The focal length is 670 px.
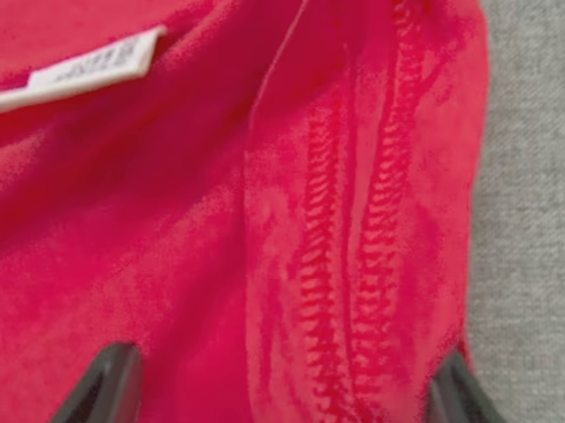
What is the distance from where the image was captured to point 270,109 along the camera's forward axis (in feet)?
0.391

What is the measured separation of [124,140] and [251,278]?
0.040 m

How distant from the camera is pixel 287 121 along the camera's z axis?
0.118m

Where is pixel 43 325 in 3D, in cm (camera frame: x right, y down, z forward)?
(-4.5, 2.1, 12.2)

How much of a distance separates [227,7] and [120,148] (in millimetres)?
33

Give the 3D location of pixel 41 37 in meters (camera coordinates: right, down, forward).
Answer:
(-0.056, -0.040, 0.158)

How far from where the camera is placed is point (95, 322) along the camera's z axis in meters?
0.118

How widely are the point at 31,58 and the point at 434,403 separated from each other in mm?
110

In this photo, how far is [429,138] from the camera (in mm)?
111

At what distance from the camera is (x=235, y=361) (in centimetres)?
11.0

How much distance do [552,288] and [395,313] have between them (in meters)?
0.028

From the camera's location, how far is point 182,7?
145 mm

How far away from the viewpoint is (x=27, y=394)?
115 millimetres

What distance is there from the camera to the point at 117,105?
0.127 metres

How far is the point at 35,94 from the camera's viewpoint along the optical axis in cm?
12.4

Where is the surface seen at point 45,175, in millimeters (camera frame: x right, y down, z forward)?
(-46, -7, 128)

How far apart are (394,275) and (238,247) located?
30 millimetres
